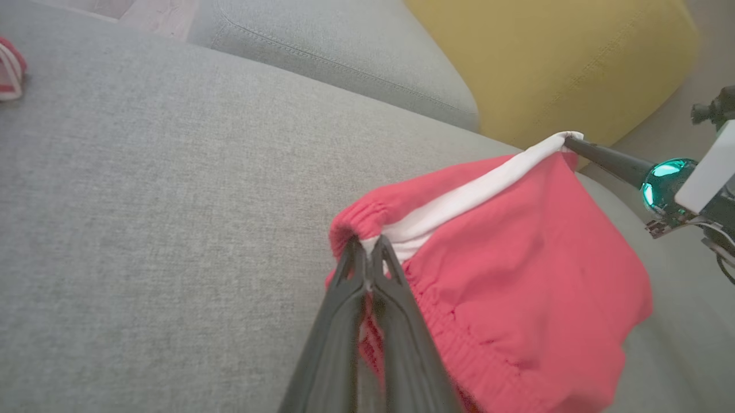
Of the spot at 64,122 and the yellow cushion @ 545,58, the camera is closer to the spot at 64,122.
The offset in depth of the spot at 676,338 relative to the spot at 425,215 is 6 inches.
Of the pair the spot at 224,125 and the spot at 238,31, the one farther out is the spot at 238,31.
From the viewpoint of this photo, the spot at 212,176 is 6 inches away.
From the lens, the spot at 343,156 is about 8 inches away.
distance from the spot at 224,125 to the yellow cushion @ 545,58 is roughly 25 inches
